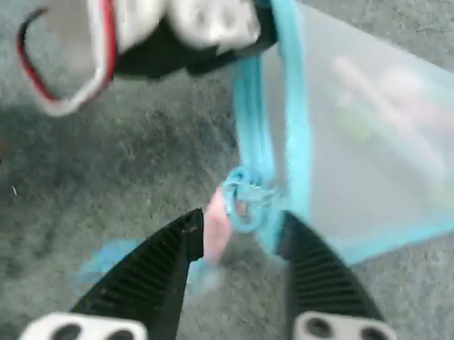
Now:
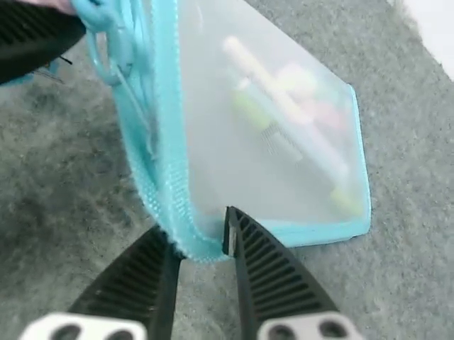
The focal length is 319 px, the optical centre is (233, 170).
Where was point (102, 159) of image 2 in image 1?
[219, 88]
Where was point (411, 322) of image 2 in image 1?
out of view
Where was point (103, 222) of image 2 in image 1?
[214, 141]
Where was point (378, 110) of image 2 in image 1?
out of view
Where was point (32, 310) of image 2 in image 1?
[158, 198]
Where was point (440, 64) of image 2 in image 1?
out of view
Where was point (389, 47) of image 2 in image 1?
out of view
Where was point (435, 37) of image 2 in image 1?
out of view
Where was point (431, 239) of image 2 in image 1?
out of view
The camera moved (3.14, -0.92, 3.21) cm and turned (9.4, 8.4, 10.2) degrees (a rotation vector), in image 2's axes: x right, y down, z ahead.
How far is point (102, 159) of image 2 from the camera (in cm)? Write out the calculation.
Same point in image 1: (219, 88)
Lens distortion: small
With the camera's turn undone = (219, 88) rotated by (-9.4, -8.4, -10.2) degrees = (163, 149)
Disparity in x = 163 - 102 = 61 px
Pixels from centre = 163 - 233 = -70 px
Depth = (focal length × move right - pixels from centre × move ahead) / disparity = (319 × 3.14 - (-70) × 3.21) / 61 = (1001.66 - (-224.7)) / 61 = 1226.36 / 61 = 20.1 cm
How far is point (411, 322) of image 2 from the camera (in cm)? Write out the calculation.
Same point in image 1: out of view, so can't triangulate
Estimated depth ≈ 23.7 cm
